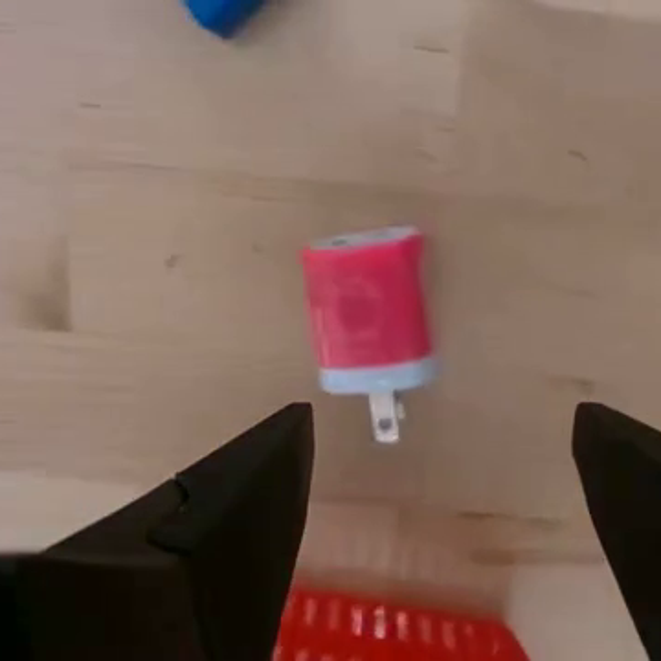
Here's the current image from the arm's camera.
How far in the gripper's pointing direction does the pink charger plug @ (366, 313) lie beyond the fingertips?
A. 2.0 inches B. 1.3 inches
B.
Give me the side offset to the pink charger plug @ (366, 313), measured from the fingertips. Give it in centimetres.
left 1.7 centimetres
